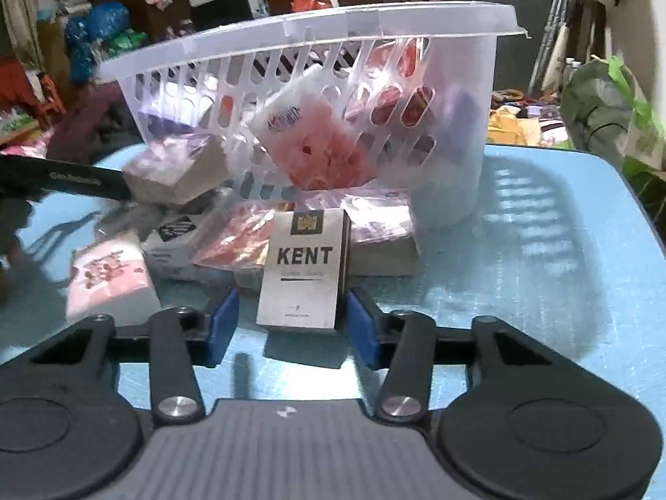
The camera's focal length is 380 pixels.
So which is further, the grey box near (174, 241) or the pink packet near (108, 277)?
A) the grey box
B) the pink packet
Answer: A
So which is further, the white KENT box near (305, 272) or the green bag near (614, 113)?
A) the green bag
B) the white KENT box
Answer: A
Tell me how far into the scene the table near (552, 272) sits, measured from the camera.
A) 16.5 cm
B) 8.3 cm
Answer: A
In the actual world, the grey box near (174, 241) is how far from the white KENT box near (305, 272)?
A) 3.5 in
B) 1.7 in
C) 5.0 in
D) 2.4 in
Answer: A
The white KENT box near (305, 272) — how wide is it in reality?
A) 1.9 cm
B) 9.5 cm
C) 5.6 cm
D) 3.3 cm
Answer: D
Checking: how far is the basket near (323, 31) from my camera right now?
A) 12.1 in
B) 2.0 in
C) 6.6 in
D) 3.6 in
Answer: C
